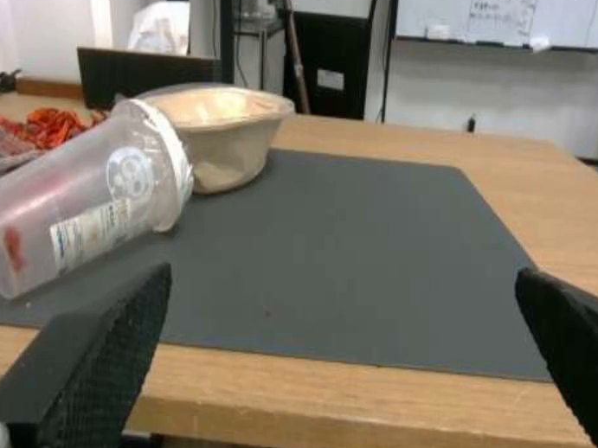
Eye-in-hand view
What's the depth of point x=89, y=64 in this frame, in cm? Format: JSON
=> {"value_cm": 69.6}
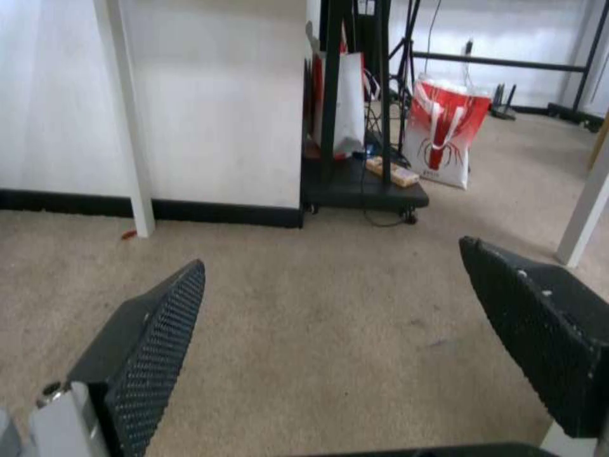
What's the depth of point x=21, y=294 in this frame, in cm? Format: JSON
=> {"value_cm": 64.2}
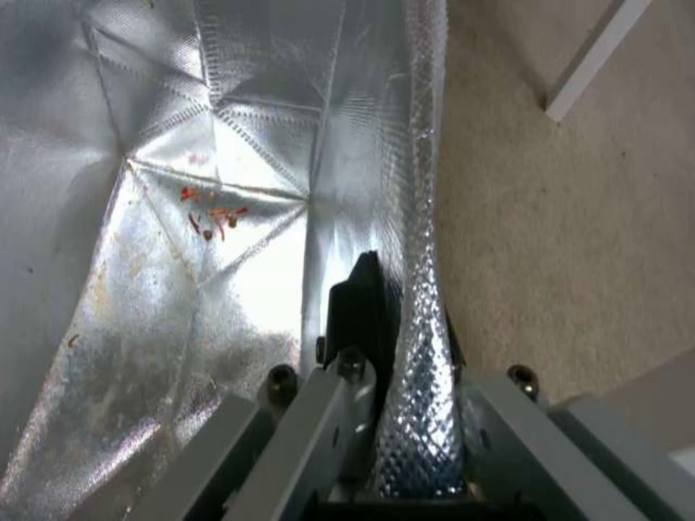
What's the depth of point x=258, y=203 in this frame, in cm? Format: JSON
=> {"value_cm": 34.7}
